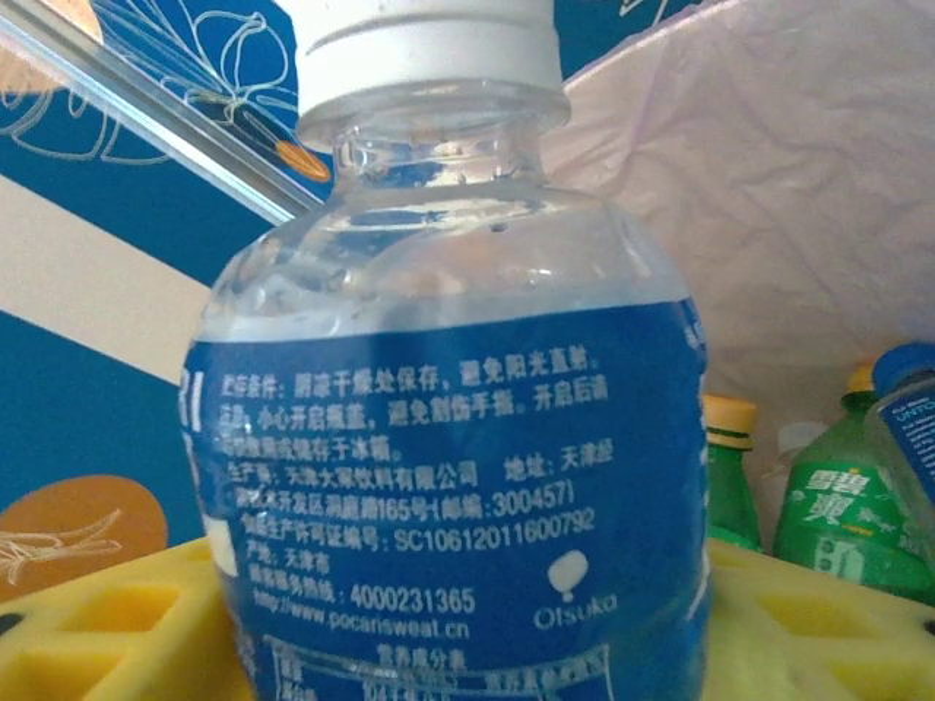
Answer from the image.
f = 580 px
State the distance between the gripper fingertips and the blue label at pixel (459,511). (Unit: centimetres) Round it. Return JSON.
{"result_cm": 5}
Shift the hand to face the Pocari Sweat bottle at pixel (440,402): how much over and up or down in centimetres? Round it. Return JSON. Use signs: + is right and down.
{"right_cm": 0, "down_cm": -5}
